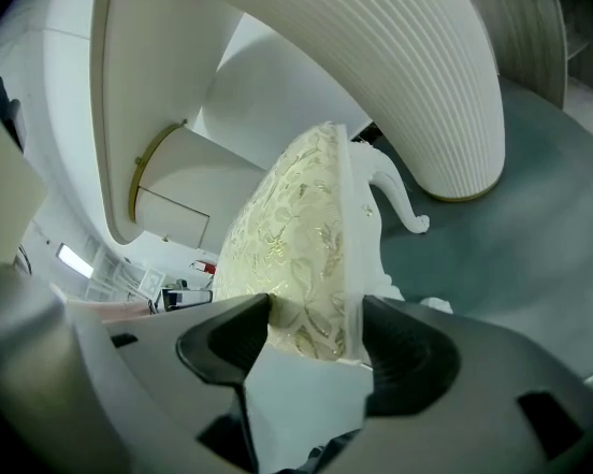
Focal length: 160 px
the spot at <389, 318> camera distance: 6 centimeters
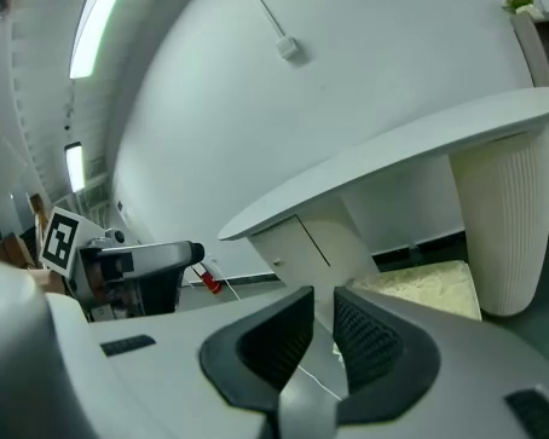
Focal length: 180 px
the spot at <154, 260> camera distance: 18 centimeters
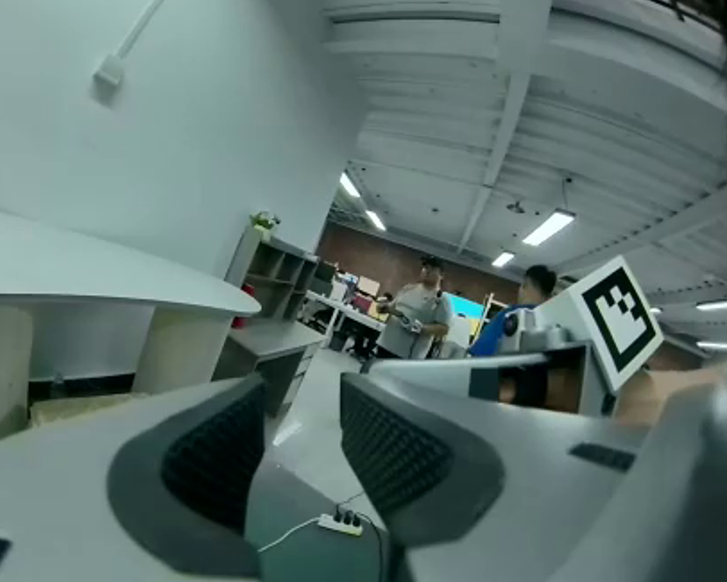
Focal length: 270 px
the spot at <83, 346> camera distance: 86 centimeters
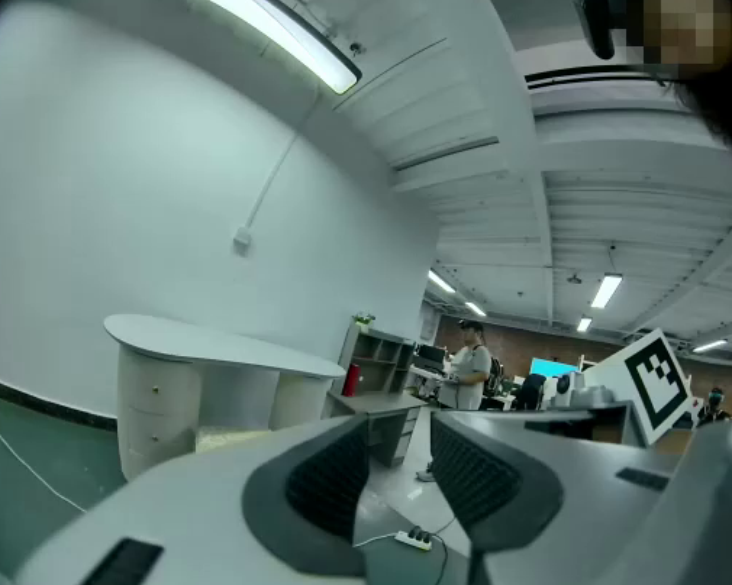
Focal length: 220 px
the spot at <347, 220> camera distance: 193 centimeters
